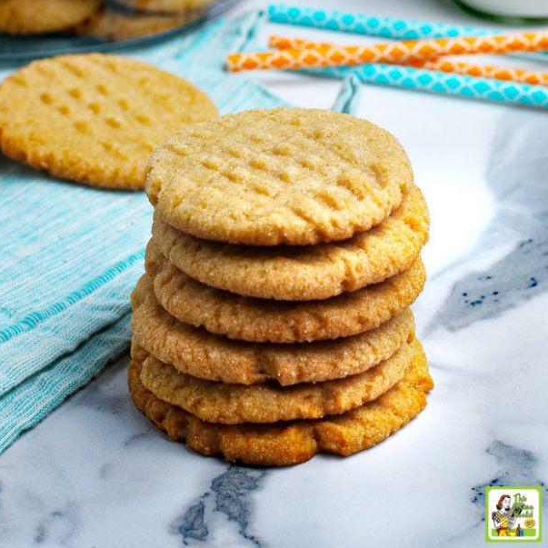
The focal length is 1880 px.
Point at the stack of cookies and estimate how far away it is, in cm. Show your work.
Position in the image: (279, 288)
Edge pixels: (267, 463), (294, 108)
Apparent size = √((294 − 267)² + (463 − 108)²) = 356 px
Physical size ≈ 8.4 cm
Distance from the camera = focal length × physical size / apparent size = 1880 × 8.4 / 356 = 44.4 cm
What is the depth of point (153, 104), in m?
0.57
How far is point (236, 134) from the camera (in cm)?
47.8
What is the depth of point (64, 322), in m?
0.49
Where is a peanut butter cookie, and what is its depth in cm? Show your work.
Position in the image: (292, 433)
Edge pixels: (144, 414), (423, 405)
Apparent size = √((423 − 144)² + (414 − 405)²) = 279 px
Physical size ≈ 6.7 cm
Distance from the camera = focal length × physical size / apparent size = 1880 × 6.7 / 279 = 45.1 cm
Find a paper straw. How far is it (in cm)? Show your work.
Position in the image: (367, 24)
Edge pixels: (267, 14), (488, 34)
Apparent size = √((488 − 267)² + (34 − 14)²) = 222 px
Physical size ≈ 7.4 cm
Distance from the camera = focal length × physical size / apparent size = 1880 × 7.4 / 222 = 62.7 cm
